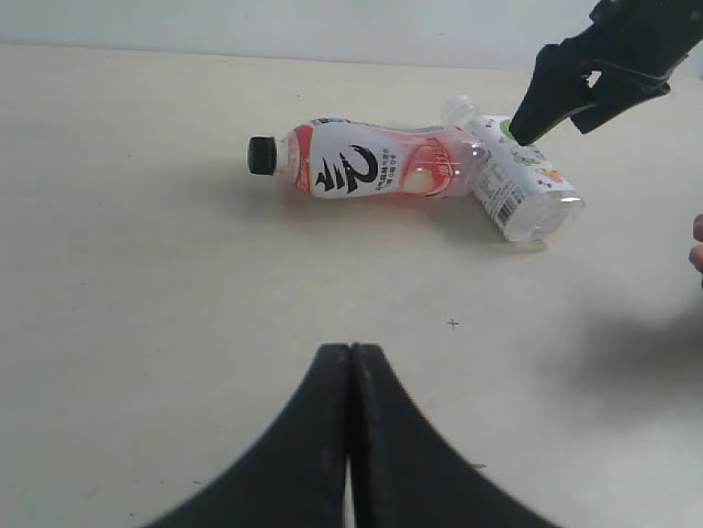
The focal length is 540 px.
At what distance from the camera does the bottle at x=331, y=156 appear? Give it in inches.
~16.7 in

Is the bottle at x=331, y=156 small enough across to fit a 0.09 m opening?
yes

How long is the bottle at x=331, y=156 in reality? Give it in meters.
~0.210 m

